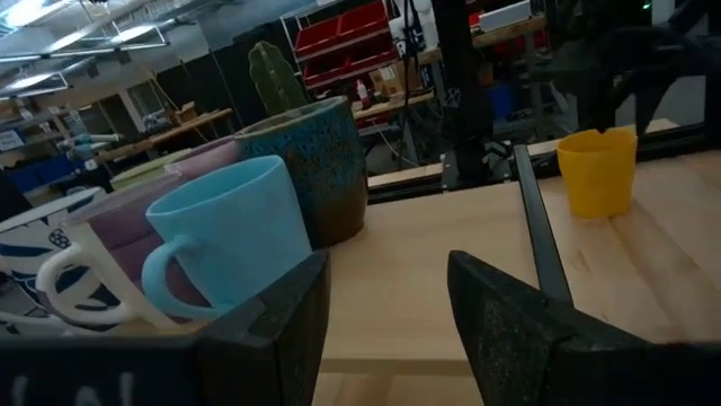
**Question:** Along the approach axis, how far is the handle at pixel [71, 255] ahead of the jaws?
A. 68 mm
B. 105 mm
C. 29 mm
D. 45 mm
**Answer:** B.

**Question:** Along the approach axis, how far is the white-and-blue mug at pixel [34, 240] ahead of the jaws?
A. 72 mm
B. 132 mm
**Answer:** B.

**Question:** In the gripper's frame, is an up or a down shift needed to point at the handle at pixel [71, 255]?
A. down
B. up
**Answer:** A.

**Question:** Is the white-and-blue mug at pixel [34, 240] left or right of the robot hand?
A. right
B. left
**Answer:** B.

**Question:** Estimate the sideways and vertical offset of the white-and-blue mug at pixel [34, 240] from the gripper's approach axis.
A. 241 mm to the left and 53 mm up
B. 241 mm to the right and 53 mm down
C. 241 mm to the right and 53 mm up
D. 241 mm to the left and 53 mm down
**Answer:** D.

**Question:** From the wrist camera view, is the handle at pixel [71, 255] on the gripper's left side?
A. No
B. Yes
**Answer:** B.

